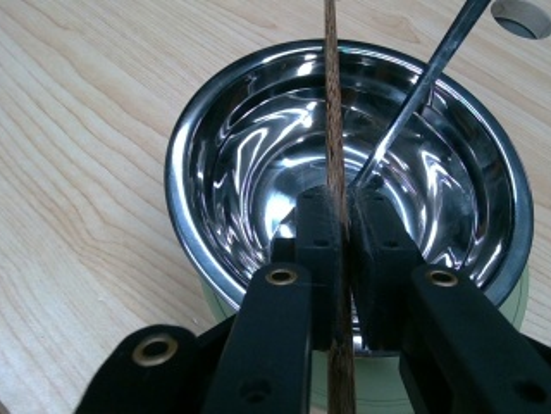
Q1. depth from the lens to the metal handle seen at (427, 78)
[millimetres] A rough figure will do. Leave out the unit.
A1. 162

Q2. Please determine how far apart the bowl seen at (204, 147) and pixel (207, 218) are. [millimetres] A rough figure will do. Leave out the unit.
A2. 30

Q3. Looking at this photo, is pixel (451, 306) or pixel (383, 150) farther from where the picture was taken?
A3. pixel (383, 150)

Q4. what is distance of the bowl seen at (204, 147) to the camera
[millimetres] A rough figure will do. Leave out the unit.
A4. 147

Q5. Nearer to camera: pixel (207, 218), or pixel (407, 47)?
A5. pixel (207, 218)

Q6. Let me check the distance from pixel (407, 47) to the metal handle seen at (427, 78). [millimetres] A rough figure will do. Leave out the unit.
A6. 105

